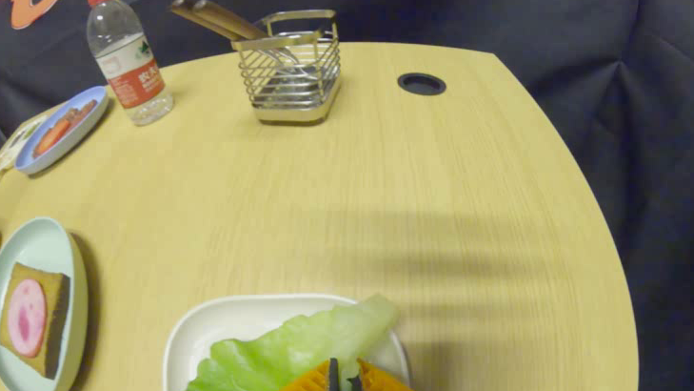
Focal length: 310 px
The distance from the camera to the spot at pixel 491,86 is 34 centimeters.
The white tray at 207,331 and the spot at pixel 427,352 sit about 13 centimeters from each other.
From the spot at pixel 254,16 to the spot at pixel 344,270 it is 58 centimeters.
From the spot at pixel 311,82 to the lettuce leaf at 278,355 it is 25 centimeters.
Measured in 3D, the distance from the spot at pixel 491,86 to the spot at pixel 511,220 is 24 centimeters.
